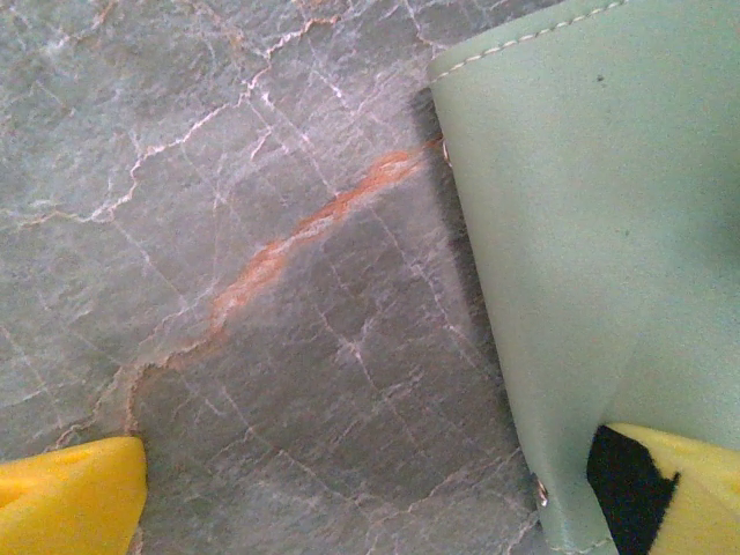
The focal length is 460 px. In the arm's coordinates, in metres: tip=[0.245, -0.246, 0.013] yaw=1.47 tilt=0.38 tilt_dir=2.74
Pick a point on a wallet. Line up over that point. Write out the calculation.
Wallet: pixel (590, 231)
Going straight down, the gripper lands at: (367, 437)
Offset right in the picture: about 0.038 m
Offset up in the picture: about 0.043 m
Picture right, in the arm's axes = (cos(yaw), sin(yaw)) = (cos(1.47), sin(1.47)) = (0.101, 0.995)
Picture up, in the arm's axes = (-sin(yaw), cos(yaw)) = (-0.995, 0.101)
Move = offset right * picture right + offset up * picture up = 0.038 * (0.101, 0.995) + 0.043 * (-0.995, 0.101) = (-0.039, 0.042) m
New position = tip + move = (0.245, -0.246) + (-0.039, 0.042) = (0.206, -0.204) m
Distance to move = sqrt((-0.039)^2 + 0.042^2) = 0.057 m
Lined up before the move (within 0.02 m)? 0.057 >= 0.02, so no
